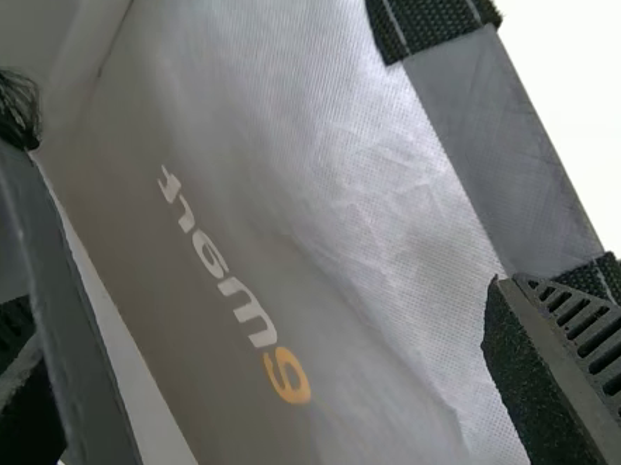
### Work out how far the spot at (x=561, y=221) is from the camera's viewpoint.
approximately 174 mm

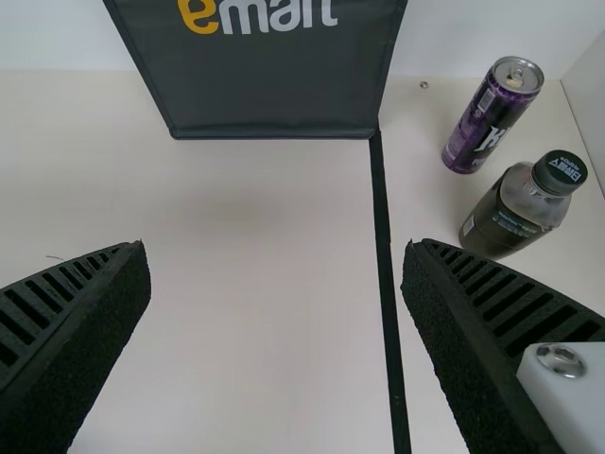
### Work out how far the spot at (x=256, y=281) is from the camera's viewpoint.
approximately 446 mm

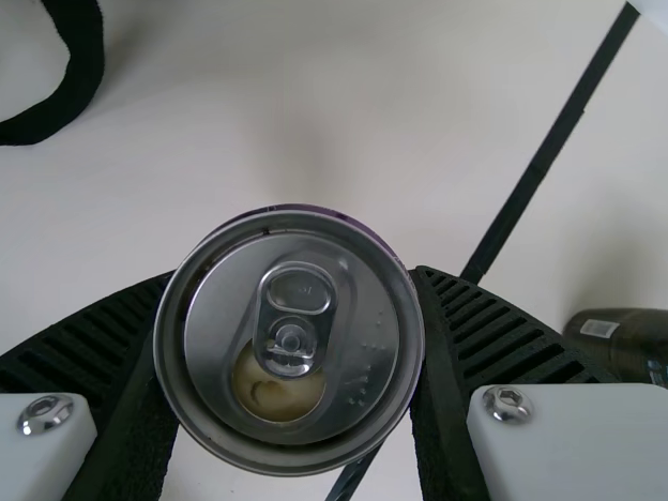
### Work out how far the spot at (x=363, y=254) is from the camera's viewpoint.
approximately 86 mm

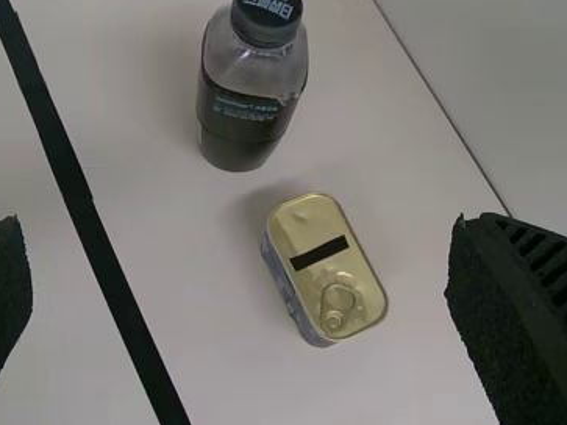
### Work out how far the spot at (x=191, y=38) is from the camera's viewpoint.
approximately 515 mm

